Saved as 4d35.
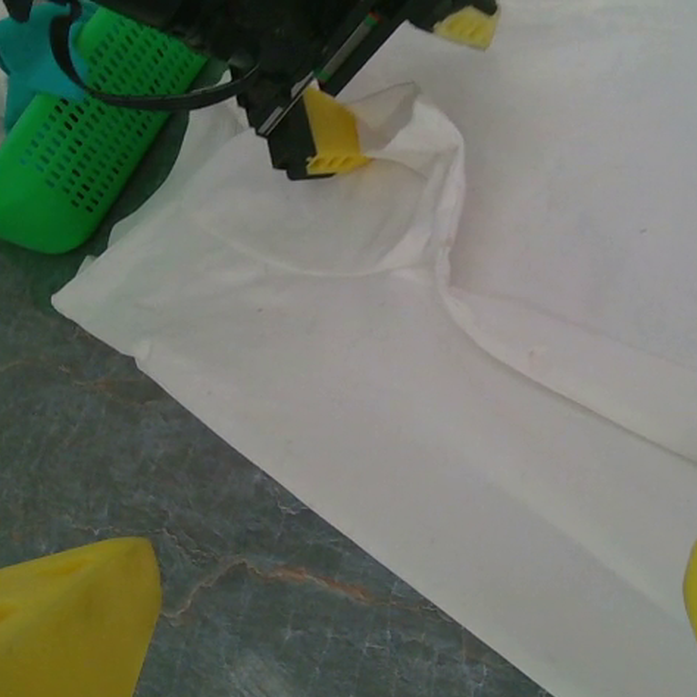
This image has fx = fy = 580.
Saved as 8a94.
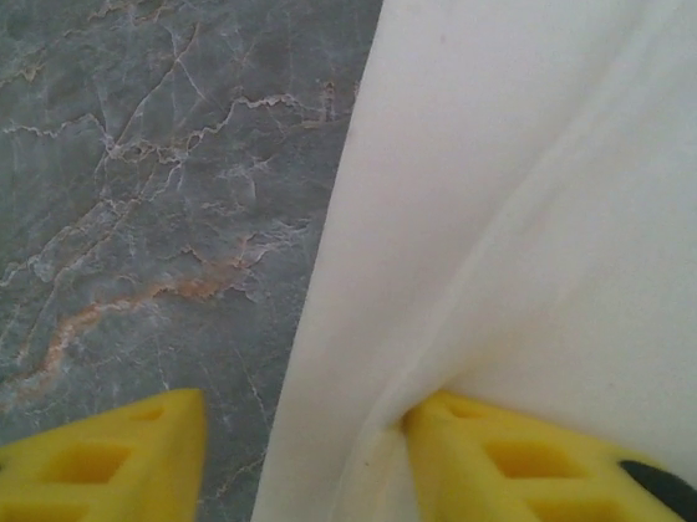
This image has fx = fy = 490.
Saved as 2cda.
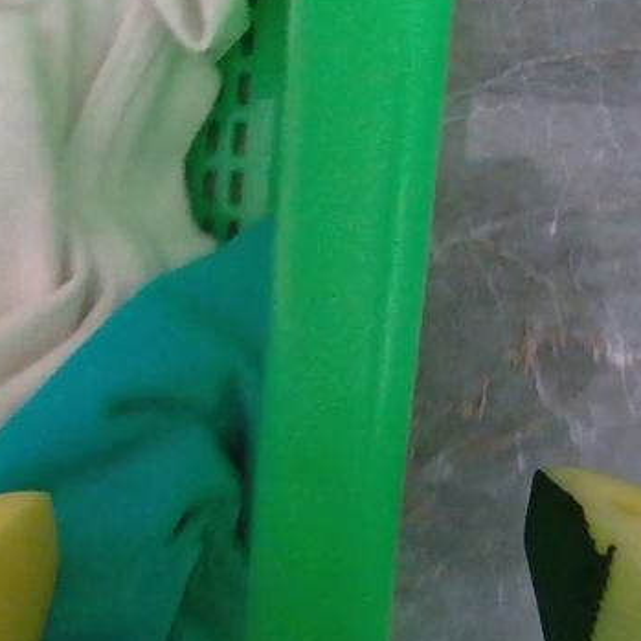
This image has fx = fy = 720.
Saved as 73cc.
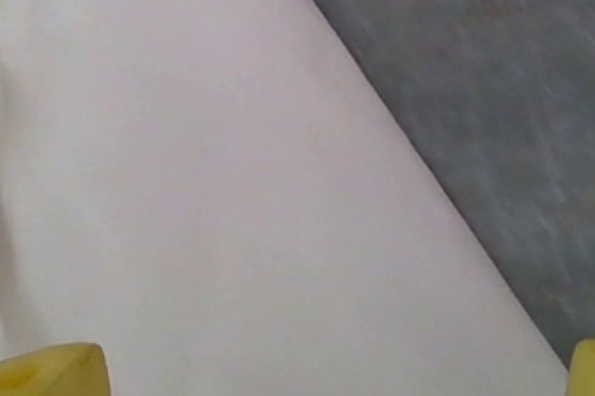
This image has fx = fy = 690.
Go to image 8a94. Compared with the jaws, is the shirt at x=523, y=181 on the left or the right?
right
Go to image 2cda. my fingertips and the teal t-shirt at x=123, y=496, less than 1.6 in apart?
yes
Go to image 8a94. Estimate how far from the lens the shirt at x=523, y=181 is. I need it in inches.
4 in
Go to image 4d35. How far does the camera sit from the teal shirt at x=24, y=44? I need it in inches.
14 in
